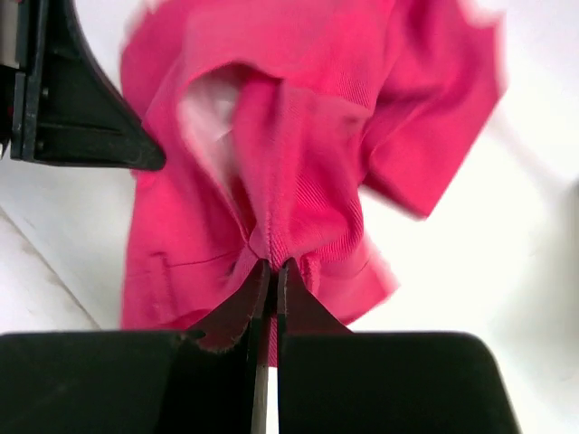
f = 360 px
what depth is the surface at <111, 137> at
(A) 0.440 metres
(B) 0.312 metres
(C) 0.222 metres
C
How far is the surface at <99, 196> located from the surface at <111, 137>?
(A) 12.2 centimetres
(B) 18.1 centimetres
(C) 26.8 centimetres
B
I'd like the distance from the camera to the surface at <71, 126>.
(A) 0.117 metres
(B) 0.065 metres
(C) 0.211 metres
C
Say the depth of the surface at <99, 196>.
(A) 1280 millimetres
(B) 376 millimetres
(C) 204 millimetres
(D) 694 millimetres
B
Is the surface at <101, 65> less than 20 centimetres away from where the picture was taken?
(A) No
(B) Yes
A
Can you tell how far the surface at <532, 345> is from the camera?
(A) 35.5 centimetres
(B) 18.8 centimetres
A
